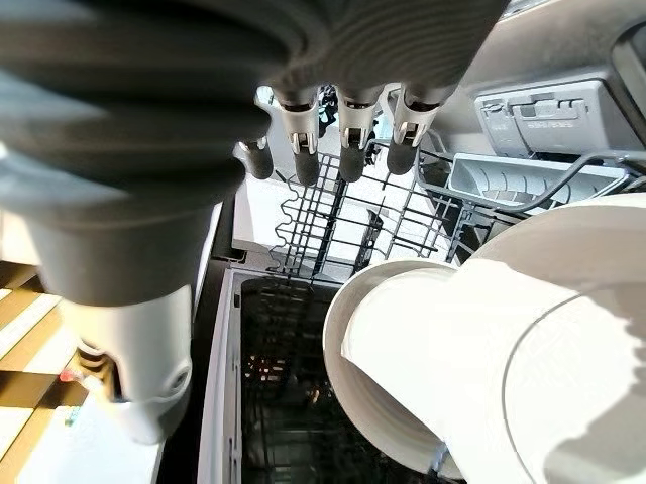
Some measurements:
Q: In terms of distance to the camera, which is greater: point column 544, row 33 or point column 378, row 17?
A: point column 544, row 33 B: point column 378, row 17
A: A
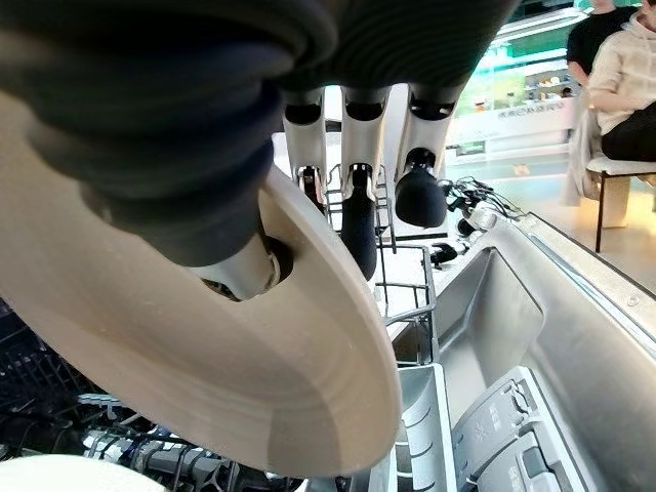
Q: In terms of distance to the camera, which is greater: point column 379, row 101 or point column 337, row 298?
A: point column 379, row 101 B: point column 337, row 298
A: A
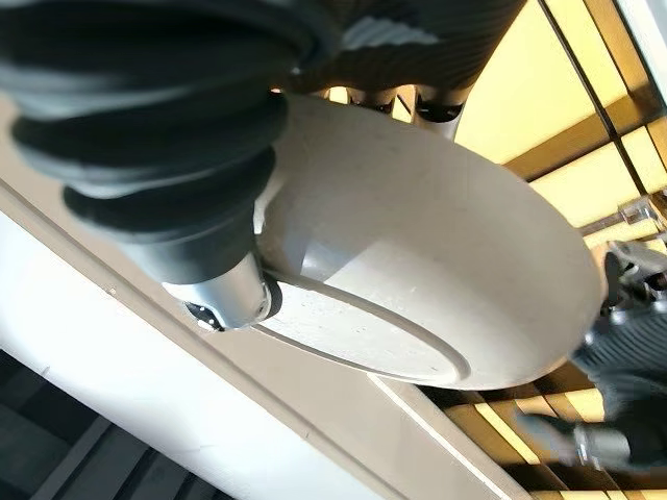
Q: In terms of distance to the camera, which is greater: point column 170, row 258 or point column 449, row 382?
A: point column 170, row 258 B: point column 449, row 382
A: B
